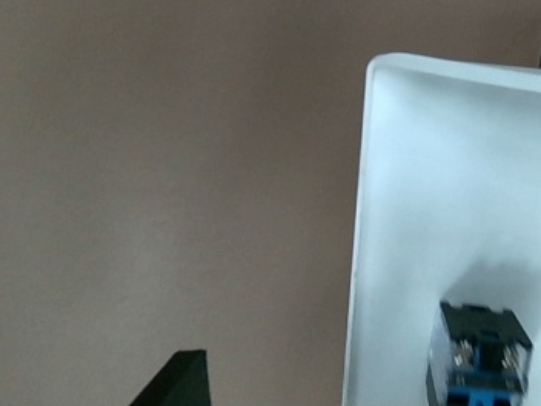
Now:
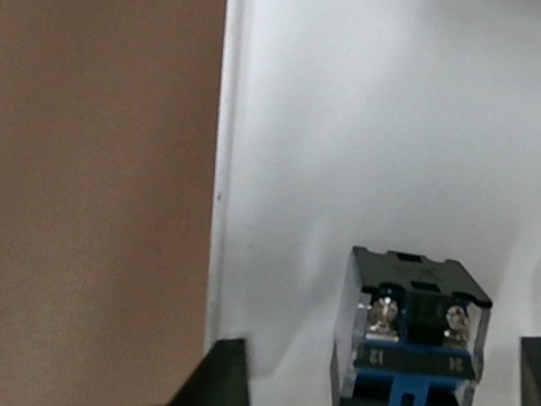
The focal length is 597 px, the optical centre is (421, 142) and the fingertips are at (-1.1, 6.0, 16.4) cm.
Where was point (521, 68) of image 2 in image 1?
out of view
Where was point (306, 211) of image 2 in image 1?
[409, 279]
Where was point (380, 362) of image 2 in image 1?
[463, 383]
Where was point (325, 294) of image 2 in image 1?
[421, 331]
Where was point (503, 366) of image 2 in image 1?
out of view
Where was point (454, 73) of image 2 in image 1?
[508, 186]
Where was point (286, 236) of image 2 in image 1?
[396, 295]
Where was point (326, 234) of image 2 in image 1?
[422, 293]
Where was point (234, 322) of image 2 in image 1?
[365, 350]
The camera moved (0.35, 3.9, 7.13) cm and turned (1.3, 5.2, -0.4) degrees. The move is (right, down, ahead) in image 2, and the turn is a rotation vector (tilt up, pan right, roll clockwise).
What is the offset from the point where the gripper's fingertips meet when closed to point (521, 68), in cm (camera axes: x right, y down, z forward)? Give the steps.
Match in image 1: out of view, so can't triangulate
Estimated depth ≈ 15.4 cm
Right of the camera = (x − centre x) × depth ÷ focal length = (521 − 421) × 15.4 ÷ 597 = 2.6 cm
Down from the camera = (y − centre y) × depth ÷ focal length = (68 − 142) × 15.4 ÷ 597 = -1.9 cm
Offset = (right, down, depth) − fingertips = (2.6, -1.9, 15.4) − (-1.1, 6.0, 16.4) = (3.7, -7.9, -1.0) cm
Between the fingers? no
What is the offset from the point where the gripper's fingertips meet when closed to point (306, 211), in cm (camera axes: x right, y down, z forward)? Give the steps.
Match in image 1: (409, 279)
Lens distortion: small
With the camera's turn undone = (409, 279) rotated by (-1.3, -5.2, 0.4) degrees = (353, 294)
Shift in y = 294 − 211 = 83 px
Pixels from centre = 294 − 142 = 152 px
Depth = (focal length × move down − pixels from centre × move ahead) ÷ shift = (597 × 3.9 − 152 × 7.13) ÷ 83 = (2328.3 − 1083.76) ÷ 83 = 1244.54 ÷ 83 = 15.0 cm
Right of the camera = (x − centre x) × depth ÷ focal length = (306 − 421) × 15.0 ÷ 597 = -2.9 cm
Down from the camera = (y − centre y) × depth ÷ focal length = (211 − 142) × 15.0 ÷ 597 = 1.7 cm
Offset = (right, down, depth) − fingertips = (-2.9, 1.7, 15.0) − (-1.1, 6.0, 16.4) = (-1.8, -4.3, -1.4) cm
Between the fingers? no
